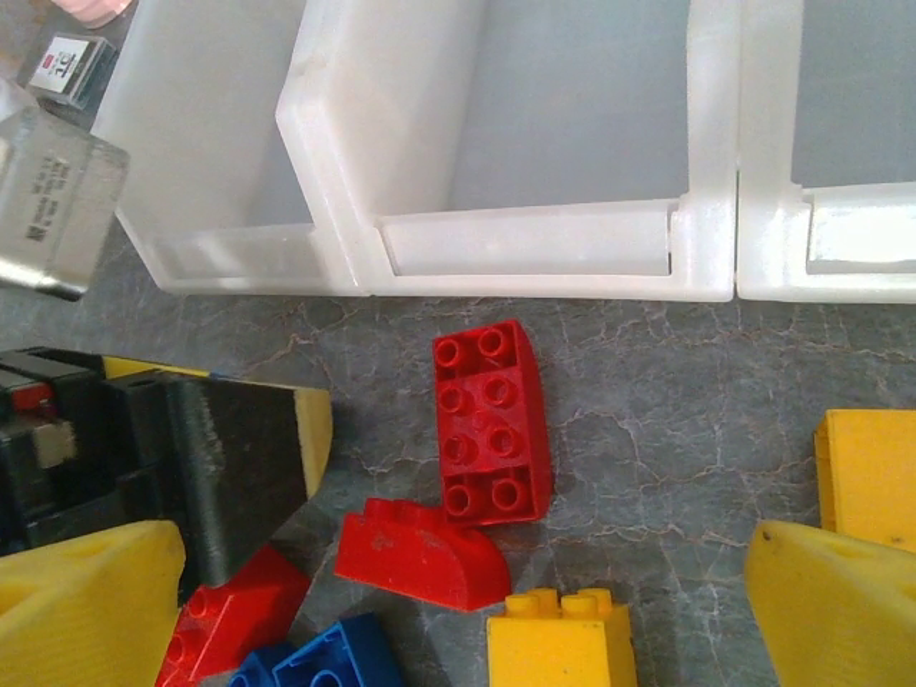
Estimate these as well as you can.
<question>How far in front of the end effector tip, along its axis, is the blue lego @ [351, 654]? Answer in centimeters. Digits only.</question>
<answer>4.3</answer>
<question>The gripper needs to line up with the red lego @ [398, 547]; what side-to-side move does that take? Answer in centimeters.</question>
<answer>left: 2.0</answer>
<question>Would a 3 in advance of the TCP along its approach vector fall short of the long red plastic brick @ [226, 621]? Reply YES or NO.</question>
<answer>NO.</answer>
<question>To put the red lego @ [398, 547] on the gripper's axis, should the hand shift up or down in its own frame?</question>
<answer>down</answer>
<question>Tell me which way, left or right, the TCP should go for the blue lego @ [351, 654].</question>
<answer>left</answer>
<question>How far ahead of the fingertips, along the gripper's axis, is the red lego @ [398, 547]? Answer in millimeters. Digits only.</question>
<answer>54</answer>
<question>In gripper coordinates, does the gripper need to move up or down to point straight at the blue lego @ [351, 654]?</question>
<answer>down</answer>
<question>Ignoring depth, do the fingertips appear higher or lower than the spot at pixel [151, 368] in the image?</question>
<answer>Lower.</answer>
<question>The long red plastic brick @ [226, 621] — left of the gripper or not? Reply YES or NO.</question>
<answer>YES.</answer>
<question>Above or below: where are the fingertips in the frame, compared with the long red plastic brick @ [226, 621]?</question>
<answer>Above.</answer>
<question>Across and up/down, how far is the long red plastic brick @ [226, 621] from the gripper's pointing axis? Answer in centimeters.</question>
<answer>left: 7.9, down: 9.2</answer>
